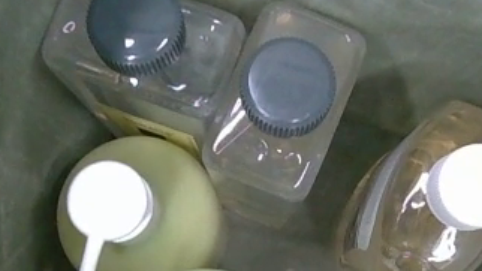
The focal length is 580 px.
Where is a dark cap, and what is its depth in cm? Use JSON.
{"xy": [133, 23], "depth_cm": 21.6}
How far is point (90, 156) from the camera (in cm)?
27.2
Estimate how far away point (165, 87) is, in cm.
23.3
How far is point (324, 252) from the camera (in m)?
0.383
